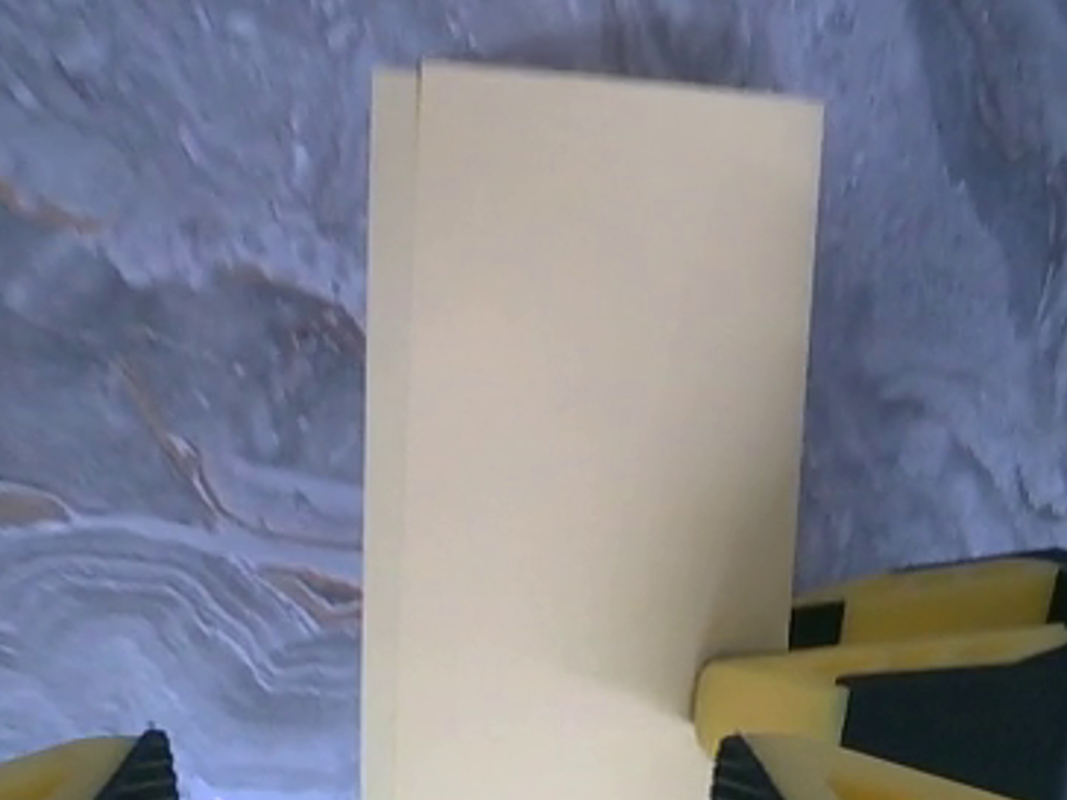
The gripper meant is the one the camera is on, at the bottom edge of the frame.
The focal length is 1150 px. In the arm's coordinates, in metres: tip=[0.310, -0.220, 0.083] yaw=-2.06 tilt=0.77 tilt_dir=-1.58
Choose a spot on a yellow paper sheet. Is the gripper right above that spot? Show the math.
Yellow paper sheet: at (593, 244)
Going straight down, the gripper lands at: (81, 588)
Offset right in the image: about 0.091 m
Offset up in the image: about 0.043 m
Image right, in the arm's axes = (cos(yaw), sin(yaw)) = (cos(-2.06), sin(-2.06)) = (-0.470, -0.883)
Image up, in the arm's axes = (-sin(yaw), cos(yaw)) = (0.883, -0.470)
Move = offset right * image right + offset up * image up = 0.091 * (-0.470, -0.883) + 0.043 * (0.883, -0.470) = (-0.005, -0.101) m
New position = tip + move = (0.310, -0.220) + (-0.005, -0.101) = (0.305, -0.321) m
Distance to move = sqrt((-0.005)^2 + (-0.101)^2) = 0.101 m
Lined up (within 0.02 m)? 0.101 >= 0.02, so no
